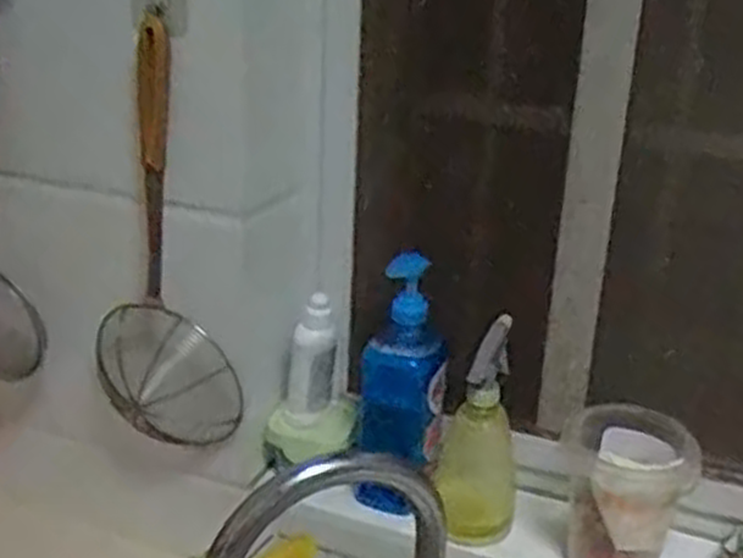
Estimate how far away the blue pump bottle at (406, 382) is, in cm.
90.9
